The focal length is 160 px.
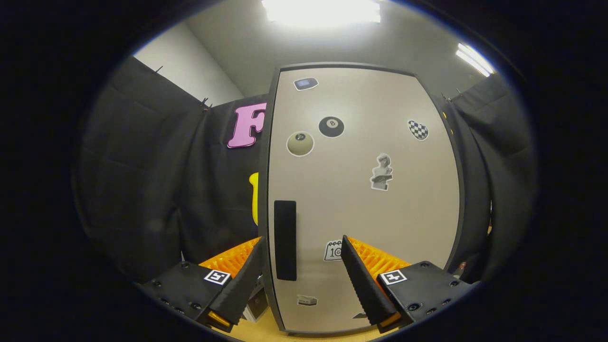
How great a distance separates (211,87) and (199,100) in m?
0.706

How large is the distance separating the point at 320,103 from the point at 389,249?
307 millimetres

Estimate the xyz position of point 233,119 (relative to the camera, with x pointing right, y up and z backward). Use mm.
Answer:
(-465, 412, -837)

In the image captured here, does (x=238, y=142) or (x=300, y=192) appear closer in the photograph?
(x=300, y=192)

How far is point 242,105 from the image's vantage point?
0.857 metres

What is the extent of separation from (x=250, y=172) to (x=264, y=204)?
54.9 centimetres

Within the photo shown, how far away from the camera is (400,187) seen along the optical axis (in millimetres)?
210

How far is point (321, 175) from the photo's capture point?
22.9 centimetres

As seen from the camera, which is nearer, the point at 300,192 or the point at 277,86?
the point at 300,192

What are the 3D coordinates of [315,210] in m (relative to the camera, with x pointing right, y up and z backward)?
(0.011, -0.055, -0.218)

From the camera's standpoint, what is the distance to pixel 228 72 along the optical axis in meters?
1.515

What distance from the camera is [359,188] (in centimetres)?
21.8

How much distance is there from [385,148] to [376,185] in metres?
0.072

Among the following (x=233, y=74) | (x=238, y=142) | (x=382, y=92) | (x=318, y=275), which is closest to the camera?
(x=318, y=275)

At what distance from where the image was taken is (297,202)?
0.733 feet

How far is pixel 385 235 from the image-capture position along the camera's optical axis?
0.197 meters

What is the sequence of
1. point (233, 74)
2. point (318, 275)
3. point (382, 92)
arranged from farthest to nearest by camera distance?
1. point (233, 74)
2. point (382, 92)
3. point (318, 275)

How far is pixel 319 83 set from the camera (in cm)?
27.1

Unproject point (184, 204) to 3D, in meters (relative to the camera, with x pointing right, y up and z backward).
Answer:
(-0.717, -0.185, -0.685)

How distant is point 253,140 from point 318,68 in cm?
57.2

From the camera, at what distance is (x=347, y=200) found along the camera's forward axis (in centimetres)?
21.6

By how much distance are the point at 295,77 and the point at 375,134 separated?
23.4 centimetres
